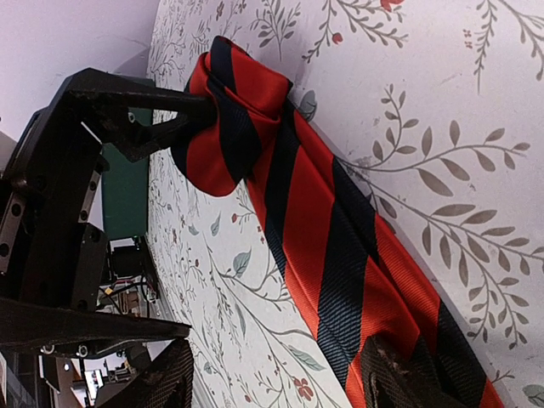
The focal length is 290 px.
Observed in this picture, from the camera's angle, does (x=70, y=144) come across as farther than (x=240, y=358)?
No

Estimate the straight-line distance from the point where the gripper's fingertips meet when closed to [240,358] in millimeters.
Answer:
132

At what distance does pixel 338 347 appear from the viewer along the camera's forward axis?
10.3cm

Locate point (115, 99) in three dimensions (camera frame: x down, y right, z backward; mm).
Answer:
(-50, -77, -122)

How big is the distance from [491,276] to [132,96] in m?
0.157

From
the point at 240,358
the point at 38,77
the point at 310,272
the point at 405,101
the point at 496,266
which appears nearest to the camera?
the point at 496,266

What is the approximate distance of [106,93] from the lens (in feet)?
0.390

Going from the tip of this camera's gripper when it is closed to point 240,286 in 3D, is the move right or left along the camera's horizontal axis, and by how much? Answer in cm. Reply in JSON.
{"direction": "left", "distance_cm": 2.3}

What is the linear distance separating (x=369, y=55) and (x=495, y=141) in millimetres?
55

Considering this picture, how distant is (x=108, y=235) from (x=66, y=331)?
45.2cm

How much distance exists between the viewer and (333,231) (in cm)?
10.4

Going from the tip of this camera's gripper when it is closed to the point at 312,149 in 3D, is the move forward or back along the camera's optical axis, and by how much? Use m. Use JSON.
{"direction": "forward", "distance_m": 0.022}

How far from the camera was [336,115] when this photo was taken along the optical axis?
0.362 feet

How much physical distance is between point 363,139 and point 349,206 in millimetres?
25

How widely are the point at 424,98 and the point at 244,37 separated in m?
0.137

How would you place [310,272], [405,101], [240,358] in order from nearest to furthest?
[405,101] → [310,272] → [240,358]

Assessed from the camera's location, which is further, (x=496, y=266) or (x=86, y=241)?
(x=86, y=241)

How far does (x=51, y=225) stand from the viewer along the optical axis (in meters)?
0.114

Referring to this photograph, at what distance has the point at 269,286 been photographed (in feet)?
0.524

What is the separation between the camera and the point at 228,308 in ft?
0.693

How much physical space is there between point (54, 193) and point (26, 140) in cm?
3.1

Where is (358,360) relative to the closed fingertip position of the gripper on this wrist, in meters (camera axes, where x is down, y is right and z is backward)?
(0.008, 0.031, -0.002)

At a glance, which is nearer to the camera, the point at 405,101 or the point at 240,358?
the point at 405,101

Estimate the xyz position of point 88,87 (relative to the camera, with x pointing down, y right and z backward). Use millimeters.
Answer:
(-57, -92, -117)

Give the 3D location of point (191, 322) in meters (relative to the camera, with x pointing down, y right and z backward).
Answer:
(0.139, -0.094, -0.307)

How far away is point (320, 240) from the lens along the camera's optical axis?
10.8 centimetres

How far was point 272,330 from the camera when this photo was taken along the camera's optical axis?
0.522 feet
